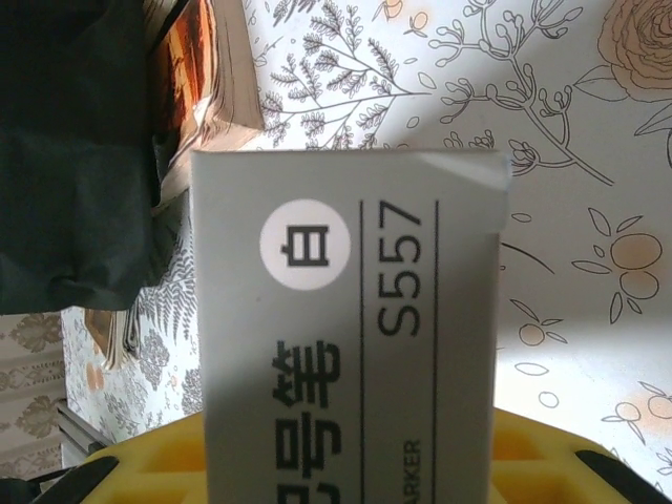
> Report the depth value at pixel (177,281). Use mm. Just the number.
339
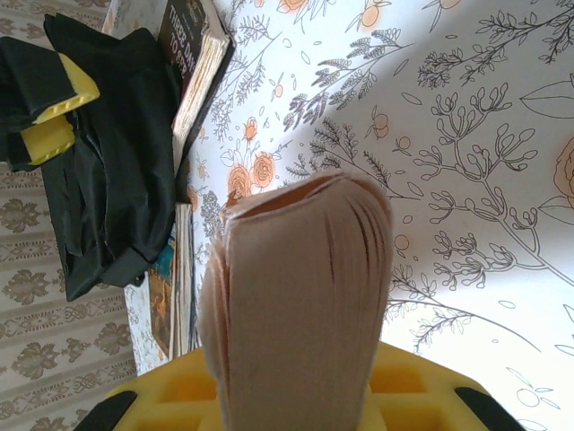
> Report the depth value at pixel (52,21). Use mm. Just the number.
343
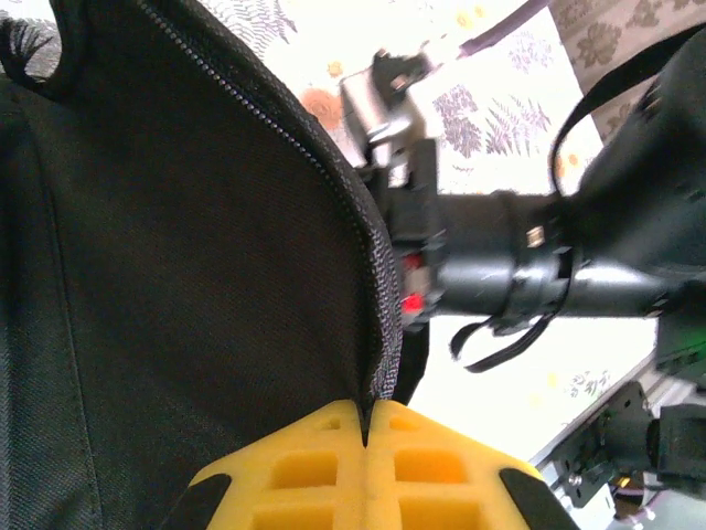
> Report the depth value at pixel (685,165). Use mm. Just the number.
110
